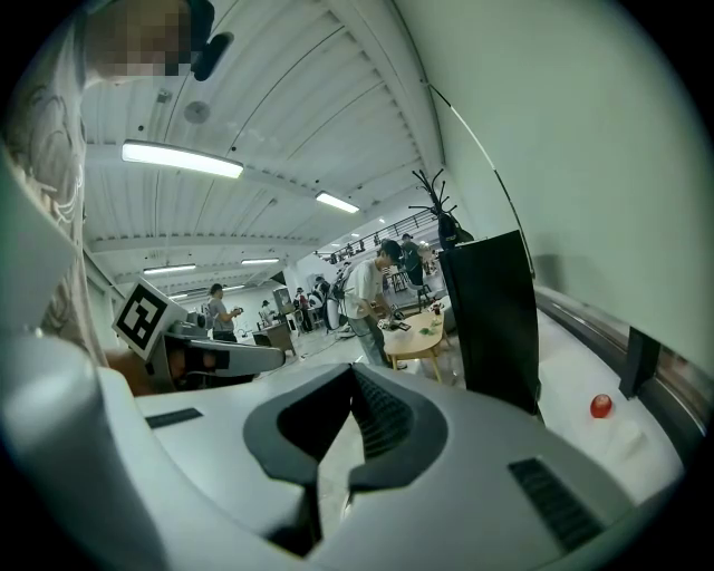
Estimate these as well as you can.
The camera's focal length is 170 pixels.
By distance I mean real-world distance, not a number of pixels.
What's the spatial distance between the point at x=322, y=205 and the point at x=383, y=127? 1961 mm
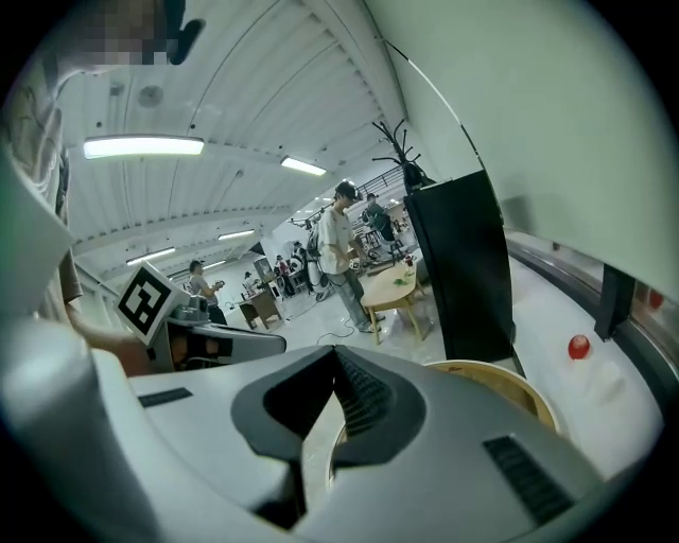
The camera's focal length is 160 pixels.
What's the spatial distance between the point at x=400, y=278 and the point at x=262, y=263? 4451 mm
